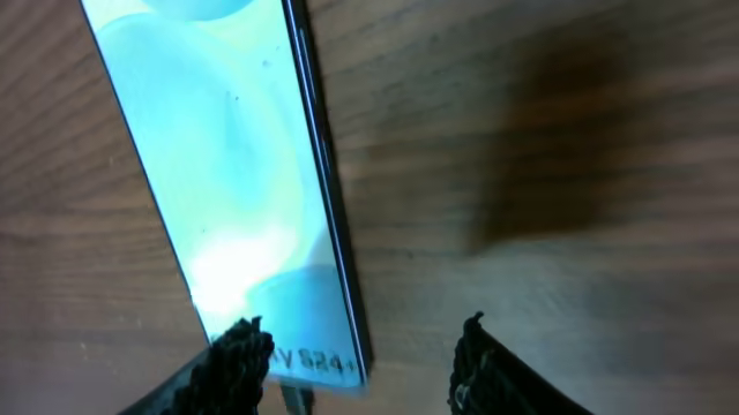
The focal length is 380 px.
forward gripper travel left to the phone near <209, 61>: 4.7 centimetres.
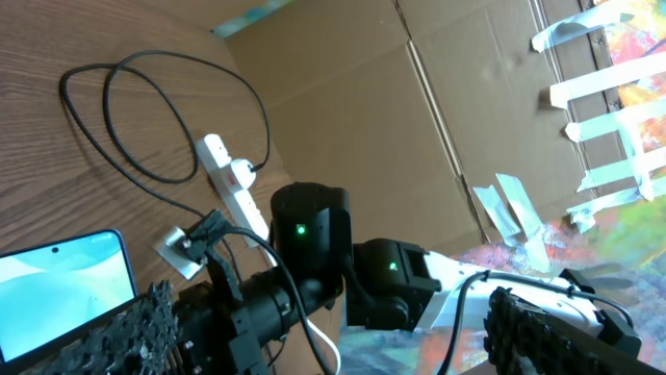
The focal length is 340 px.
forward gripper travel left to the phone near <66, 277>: 14.3 centimetres.
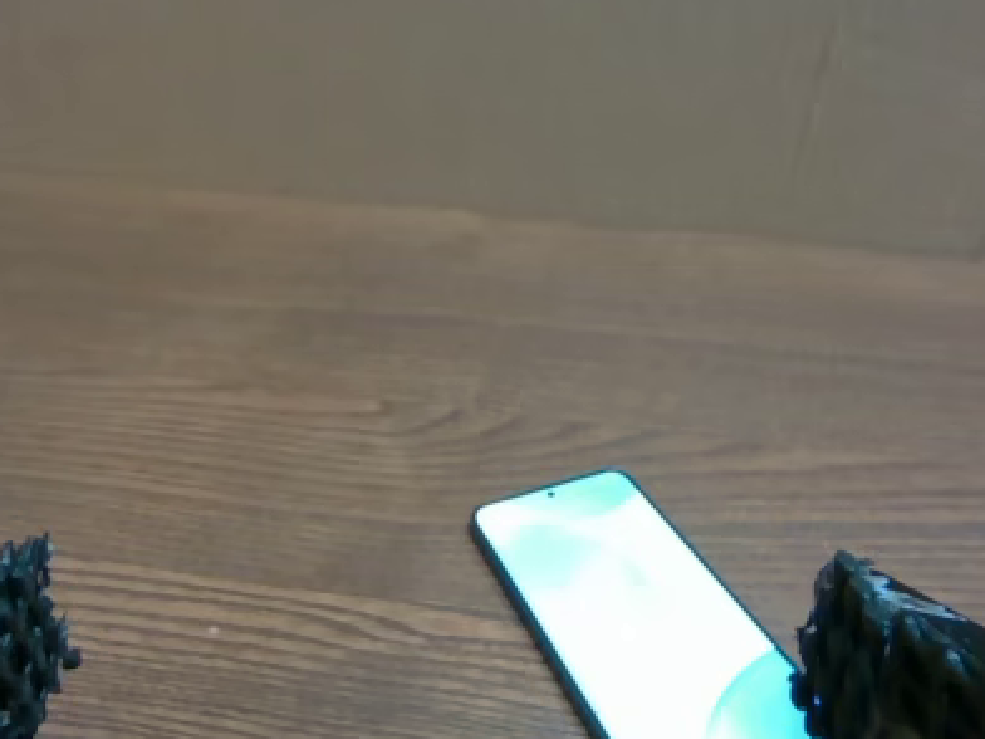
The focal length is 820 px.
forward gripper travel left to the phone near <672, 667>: 12.4 centimetres.
